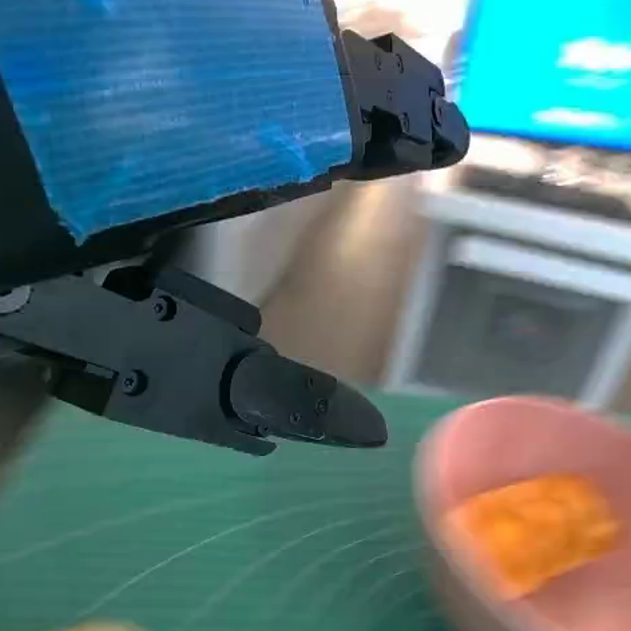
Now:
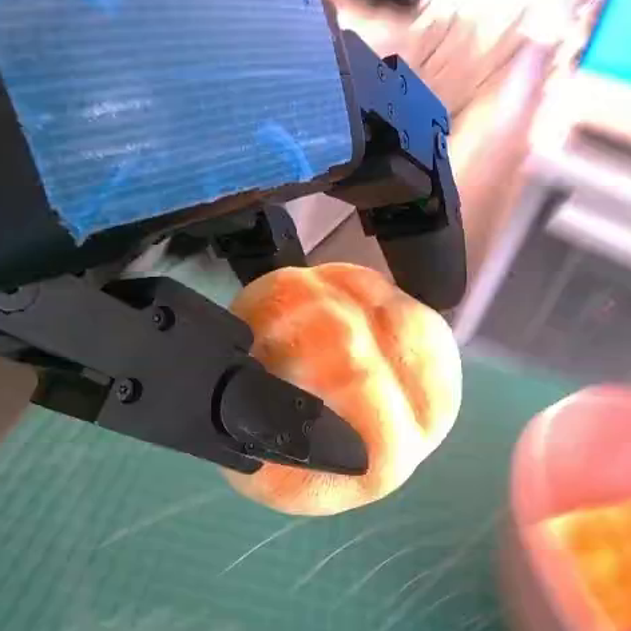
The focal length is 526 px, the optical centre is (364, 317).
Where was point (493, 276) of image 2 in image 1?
[417, 313]
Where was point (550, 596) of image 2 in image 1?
[454, 562]
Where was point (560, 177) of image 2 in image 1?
[457, 214]
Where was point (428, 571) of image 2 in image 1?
[369, 579]
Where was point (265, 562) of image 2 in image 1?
[219, 598]
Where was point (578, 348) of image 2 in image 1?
[507, 367]
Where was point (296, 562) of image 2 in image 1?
[248, 593]
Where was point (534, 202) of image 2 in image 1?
[439, 240]
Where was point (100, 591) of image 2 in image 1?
out of view
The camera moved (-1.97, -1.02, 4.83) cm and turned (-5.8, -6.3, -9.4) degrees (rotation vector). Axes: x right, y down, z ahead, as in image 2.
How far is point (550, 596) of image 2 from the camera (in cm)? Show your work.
In image 1: (454, 562)
Lens distortion: small
With the camera's turn undone = (454, 562) rotated by (5.8, 6.3, 9.4) degrees = (473, 520)
Disparity in x = 473 - 550 = -77 px
Pixels from centre = 473 - 364 = 109 px
Depth = (focal length * move right - pixels from centre * move ahead) / disparity = (526 * (-1.97) - 109 * 4.83) / (-77) = (-1036.22 - 526.47) / (-77) = -1562.69 / (-77) = 20.3 cm
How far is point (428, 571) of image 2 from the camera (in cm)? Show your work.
In image 1: (369, 579)
Lens distortion: small
With the camera's turn undone = (369, 579) rotated by (5.8, 6.3, 9.4) degrees = (388, 518)
Disparity in y = 518 - 571 = -53 px
Pixels from centre = 518 - 317 = 201 px
Depth = (focal length * move down - pixels from centre * move ahead) / disparity = (526 * (-1.02) - 201 * 4.83) / (-53) = (-536.52 - 970.83) / (-53) = -1507.35 / (-53) = 28.4 cm
